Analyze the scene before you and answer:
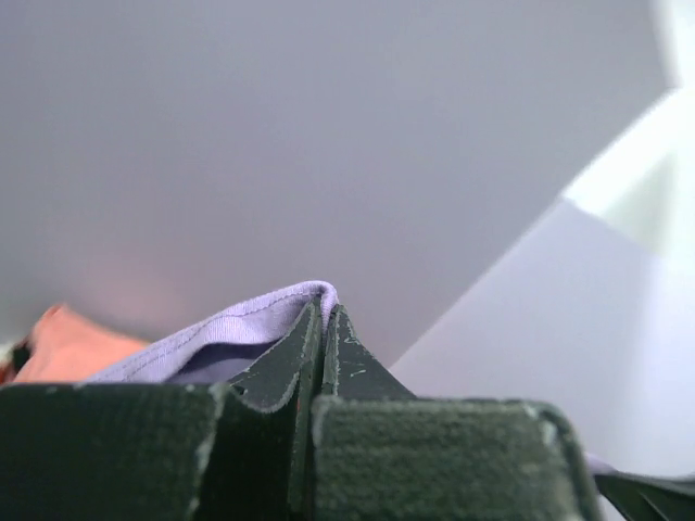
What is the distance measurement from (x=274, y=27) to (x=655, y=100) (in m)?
0.85

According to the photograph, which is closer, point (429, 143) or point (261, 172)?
point (261, 172)

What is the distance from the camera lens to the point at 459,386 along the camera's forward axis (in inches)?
39.04

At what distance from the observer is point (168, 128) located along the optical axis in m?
0.59

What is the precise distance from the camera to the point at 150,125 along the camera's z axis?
57.6 centimetres

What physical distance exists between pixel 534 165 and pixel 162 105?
0.71m

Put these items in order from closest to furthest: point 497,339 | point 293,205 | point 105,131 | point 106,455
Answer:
point 106,455 → point 105,131 → point 293,205 → point 497,339

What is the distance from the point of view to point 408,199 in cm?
80.5

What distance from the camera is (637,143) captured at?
3.313 ft

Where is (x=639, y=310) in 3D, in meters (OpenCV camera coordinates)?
(0.599, 0.097, 0.859)

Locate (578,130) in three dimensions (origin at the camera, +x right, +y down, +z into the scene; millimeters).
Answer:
(484, -276, 877)

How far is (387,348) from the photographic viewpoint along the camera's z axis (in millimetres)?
1056

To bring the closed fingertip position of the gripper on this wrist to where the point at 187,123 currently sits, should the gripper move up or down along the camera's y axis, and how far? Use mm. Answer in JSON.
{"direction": "up", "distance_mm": 213}

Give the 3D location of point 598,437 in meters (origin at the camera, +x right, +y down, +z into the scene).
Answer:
(0.479, 0.331, 0.796)

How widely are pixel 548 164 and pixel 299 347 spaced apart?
939mm

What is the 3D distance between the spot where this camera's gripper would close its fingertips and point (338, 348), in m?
0.05

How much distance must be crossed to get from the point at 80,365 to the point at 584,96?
1.02 meters

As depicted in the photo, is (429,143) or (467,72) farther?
(429,143)

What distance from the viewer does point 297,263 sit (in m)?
0.80

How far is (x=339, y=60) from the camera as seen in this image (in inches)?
23.80

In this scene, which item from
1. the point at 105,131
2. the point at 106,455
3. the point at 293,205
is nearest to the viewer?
the point at 106,455

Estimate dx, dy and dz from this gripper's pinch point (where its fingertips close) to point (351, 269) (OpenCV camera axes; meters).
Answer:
(0.017, -0.005, 0.712)

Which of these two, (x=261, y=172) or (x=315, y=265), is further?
(x=315, y=265)

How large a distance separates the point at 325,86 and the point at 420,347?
2.341ft

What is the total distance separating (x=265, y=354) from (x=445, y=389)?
987 millimetres

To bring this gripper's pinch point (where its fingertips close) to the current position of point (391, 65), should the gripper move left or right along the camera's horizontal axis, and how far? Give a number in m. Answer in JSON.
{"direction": "right", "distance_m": 0.075}

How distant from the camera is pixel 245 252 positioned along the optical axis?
0.75 metres
